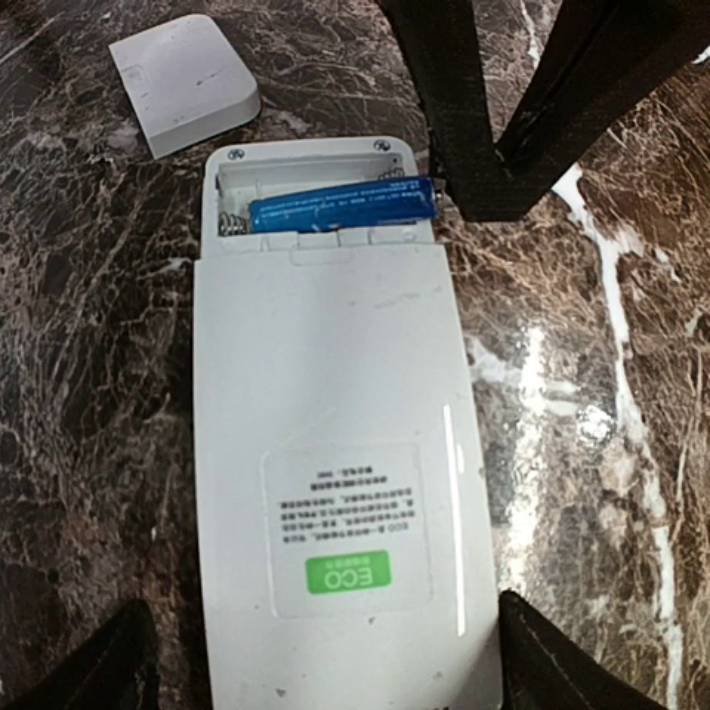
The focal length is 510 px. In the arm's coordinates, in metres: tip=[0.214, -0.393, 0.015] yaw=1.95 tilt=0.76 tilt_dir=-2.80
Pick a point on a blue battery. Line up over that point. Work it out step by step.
Blue battery: at (400, 200)
Where the gripper would land: (325, 625)
Gap right in the image ≈ 0.018 m
Gap up in the image ≈ 0.085 m
Image right, in the arm's axes = (cos(yaw), sin(yaw)) = (cos(1.95), sin(1.95)) = (-0.370, 0.929)
Image up, in the arm's axes = (-sin(yaw), cos(yaw)) = (-0.929, -0.370)
Move = gap right · image right + gap up · image up = 0.018 · (-0.370, 0.929) + 0.085 · (-0.929, -0.370) = (-0.086, -0.015) m
New position = tip + move = (0.214, -0.393) + (-0.086, -0.015) = (0.128, -0.408) m
Distance to move = √((-0.086)² + (-0.015)²) = 0.087 m
Lined up already (within 0.02 m)? 0.087 ≥ 0.02, so no
